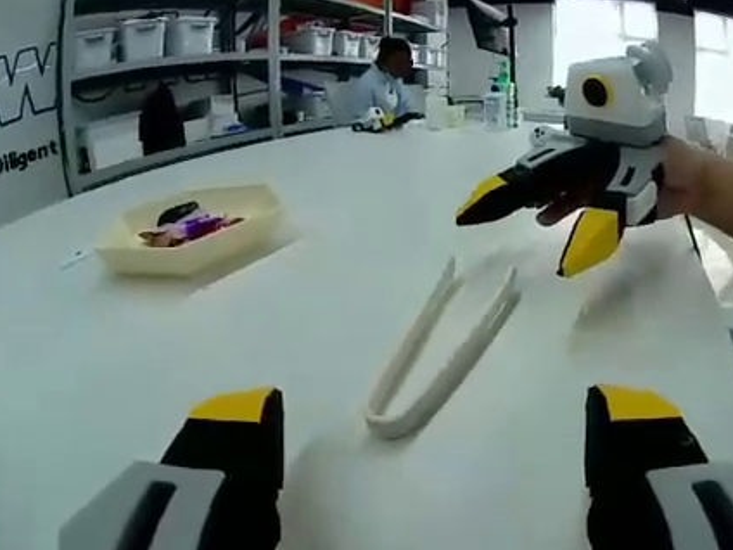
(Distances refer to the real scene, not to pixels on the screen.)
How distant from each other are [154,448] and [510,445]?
6.18 inches

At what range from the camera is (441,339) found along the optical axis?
7.77 inches

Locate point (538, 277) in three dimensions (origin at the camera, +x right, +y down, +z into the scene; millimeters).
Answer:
(124, 4, 244)

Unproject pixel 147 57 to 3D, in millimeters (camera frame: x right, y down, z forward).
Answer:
(-1295, -1121, 1503)

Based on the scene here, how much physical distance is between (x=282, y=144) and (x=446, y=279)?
1.02 meters

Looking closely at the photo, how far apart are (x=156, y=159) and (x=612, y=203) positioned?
2.20 m

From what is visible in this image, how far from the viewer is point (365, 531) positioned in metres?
0.10

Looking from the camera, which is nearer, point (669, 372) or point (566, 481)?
point (566, 481)

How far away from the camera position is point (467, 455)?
0.13 m

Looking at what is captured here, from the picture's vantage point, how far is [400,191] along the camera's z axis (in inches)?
18.92

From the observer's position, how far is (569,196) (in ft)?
0.80

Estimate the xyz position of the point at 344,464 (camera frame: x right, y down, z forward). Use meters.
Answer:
(-0.011, 0.076, 0.132)

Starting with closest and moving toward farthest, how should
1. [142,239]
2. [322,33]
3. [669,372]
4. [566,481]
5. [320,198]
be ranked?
[566,481] → [669,372] → [142,239] → [320,198] → [322,33]

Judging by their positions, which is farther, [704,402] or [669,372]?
[669,372]

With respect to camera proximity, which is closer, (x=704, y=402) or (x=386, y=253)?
(x=704, y=402)

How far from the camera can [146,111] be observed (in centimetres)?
192.0

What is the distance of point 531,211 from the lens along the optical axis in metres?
0.37

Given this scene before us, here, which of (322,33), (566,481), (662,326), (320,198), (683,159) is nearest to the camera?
(566,481)

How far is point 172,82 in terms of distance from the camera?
2.12 meters

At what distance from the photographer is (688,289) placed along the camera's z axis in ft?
0.64

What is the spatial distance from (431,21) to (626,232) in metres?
4.79

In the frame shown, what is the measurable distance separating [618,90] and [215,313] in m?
0.32

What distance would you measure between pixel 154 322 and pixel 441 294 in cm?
20.4
